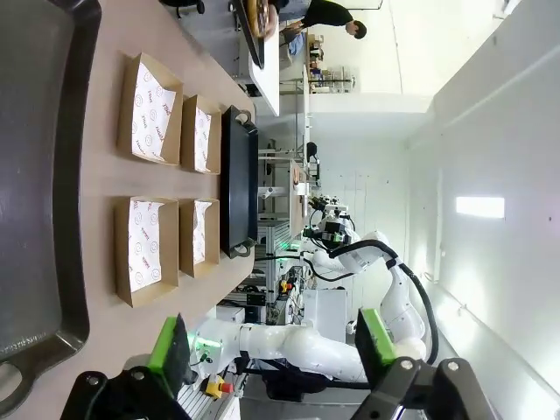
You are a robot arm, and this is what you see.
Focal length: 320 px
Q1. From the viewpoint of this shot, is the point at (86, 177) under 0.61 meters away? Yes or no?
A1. Yes.

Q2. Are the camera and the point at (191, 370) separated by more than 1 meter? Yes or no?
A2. No.

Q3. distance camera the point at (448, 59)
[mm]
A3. Close to 3861 millimeters.

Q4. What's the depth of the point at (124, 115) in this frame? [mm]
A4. 376 millimeters or so.

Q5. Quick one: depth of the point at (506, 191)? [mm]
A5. 2430 millimeters.

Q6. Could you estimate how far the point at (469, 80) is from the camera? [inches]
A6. Estimated at 117.2 inches.

